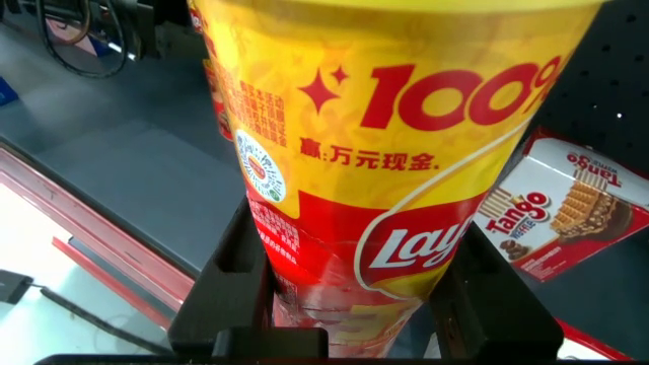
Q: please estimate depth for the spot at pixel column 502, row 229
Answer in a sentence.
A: The scene depth at the spot at pixel column 502, row 229 is 336 mm.
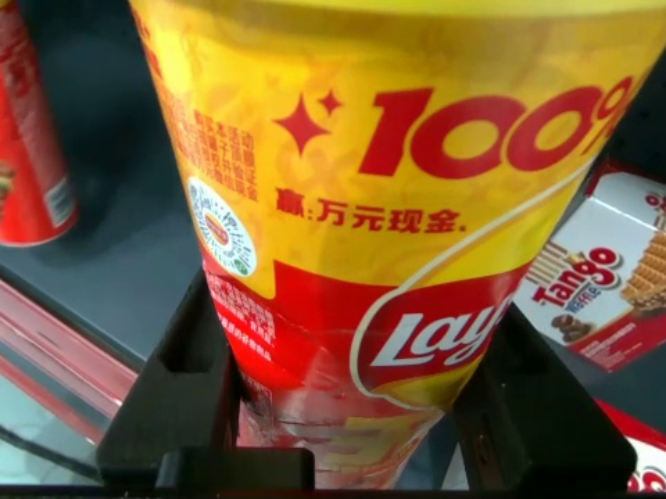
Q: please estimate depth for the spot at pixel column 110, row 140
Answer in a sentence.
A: The scene depth at the spot at pixel column 110, row 140 is 455 mm.
